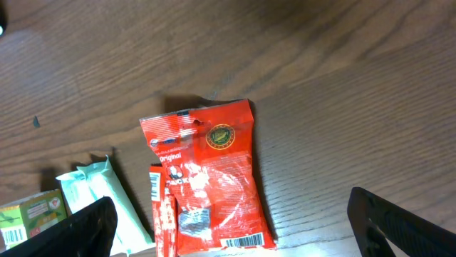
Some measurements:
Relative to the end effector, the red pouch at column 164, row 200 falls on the left.
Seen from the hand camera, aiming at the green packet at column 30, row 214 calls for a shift down.
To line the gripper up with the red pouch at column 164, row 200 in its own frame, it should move 7.3 cm to the left and 11.8 cm down.
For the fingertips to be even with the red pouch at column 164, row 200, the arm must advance 13.8 cm.
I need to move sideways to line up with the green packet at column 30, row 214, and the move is 23.5 cm to the left.
